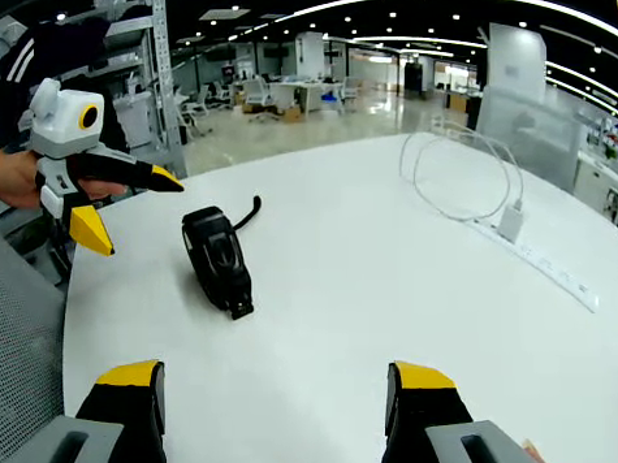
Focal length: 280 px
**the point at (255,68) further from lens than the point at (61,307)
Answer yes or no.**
yes

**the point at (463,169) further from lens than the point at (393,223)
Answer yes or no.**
yes

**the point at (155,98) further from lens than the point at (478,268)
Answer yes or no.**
yes

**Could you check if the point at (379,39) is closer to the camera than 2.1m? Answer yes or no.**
no

